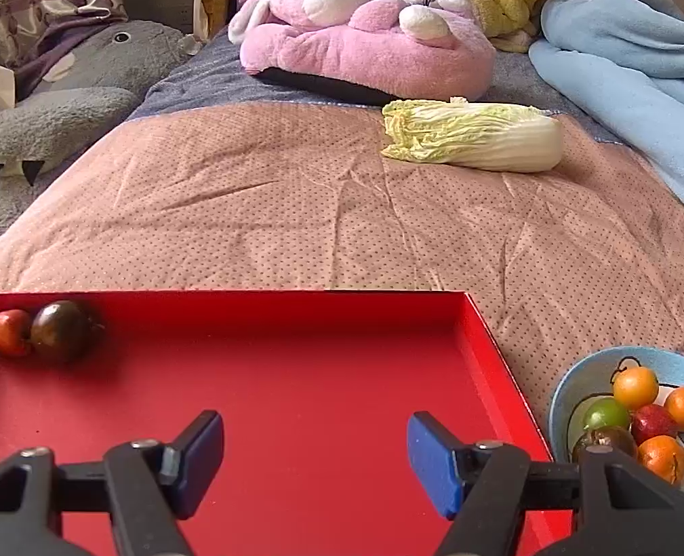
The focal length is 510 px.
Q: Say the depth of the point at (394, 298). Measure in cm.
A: 31.9 cm.
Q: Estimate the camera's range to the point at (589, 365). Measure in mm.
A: 306 mm.
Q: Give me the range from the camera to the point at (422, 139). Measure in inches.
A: 21.1 in.
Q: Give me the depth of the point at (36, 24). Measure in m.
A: 1.154 m.
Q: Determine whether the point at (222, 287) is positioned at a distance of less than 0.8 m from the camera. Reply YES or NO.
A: YES.
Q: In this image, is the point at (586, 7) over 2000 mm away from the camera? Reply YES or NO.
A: NO.
